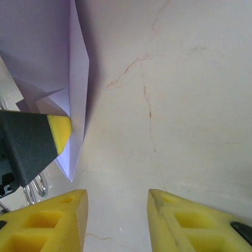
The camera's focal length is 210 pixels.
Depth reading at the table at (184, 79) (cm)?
11.0
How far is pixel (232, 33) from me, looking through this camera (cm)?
9.1
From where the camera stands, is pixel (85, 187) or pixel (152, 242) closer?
pixel (152, 242)
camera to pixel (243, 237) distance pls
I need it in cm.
5.8
